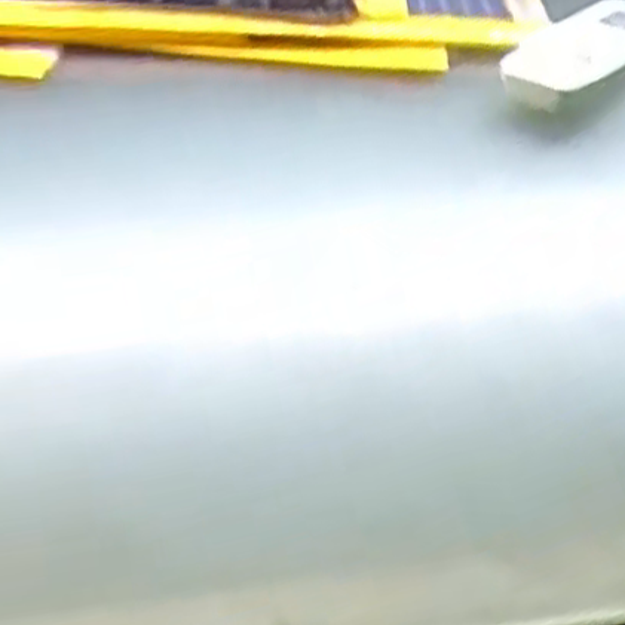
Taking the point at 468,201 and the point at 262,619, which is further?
the point at 468,201

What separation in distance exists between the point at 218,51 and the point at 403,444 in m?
0.562

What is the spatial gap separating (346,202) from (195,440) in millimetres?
381

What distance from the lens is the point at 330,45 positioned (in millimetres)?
667

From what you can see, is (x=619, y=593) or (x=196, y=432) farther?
(x=196, y=432)

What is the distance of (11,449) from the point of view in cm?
111.6

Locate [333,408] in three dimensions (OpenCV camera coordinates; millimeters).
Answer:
(22, 102, 1077)

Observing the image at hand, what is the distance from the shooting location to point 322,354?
3.407ft

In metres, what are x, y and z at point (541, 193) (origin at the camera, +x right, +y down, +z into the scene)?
(0.188, -0.098, 0.830)

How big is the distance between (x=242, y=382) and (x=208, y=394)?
39 millimetres

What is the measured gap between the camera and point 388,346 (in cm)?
101.4

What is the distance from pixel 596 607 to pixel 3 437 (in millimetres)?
894

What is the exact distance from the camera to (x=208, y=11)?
0.666 meters

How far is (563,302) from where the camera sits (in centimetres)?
93.7

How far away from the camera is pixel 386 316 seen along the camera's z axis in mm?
977

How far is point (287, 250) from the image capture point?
911 mm

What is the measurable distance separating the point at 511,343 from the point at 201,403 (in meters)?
0.330

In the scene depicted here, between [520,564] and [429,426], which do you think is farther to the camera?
[429,426]

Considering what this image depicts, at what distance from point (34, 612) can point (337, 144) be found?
0.481 metres

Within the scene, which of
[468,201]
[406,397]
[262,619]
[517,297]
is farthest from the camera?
[406,397]

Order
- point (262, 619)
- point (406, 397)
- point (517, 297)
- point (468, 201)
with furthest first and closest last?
point (406, 397) → point (517, 297) → point (468, 201) → point (262, 619)

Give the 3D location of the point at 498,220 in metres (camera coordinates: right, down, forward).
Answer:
(0.158, -0.078, 0.858)

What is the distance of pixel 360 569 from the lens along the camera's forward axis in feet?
1.154
